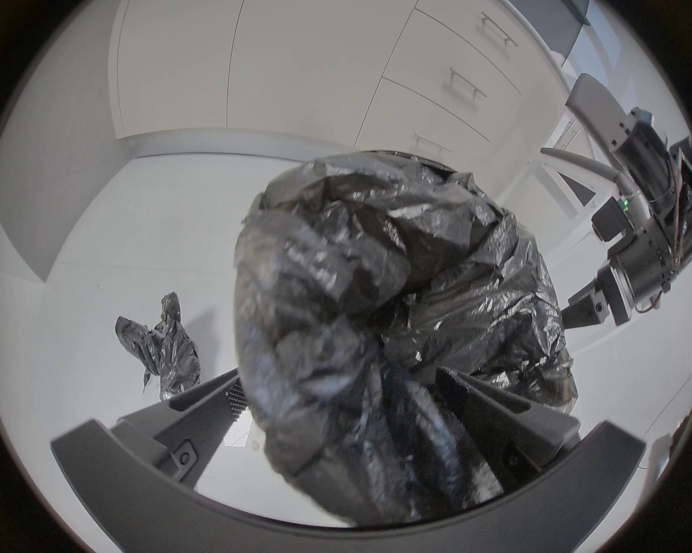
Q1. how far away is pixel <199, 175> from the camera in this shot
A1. 0.395 metres

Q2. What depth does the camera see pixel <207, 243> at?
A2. 0.307 metres

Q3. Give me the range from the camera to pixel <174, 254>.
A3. 0.271 metres

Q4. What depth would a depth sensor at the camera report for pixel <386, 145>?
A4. 0.503 metres

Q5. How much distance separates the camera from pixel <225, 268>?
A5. 0.295 metres

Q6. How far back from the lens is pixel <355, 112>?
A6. 0.407 metres

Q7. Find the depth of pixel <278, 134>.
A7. 0.447 metres

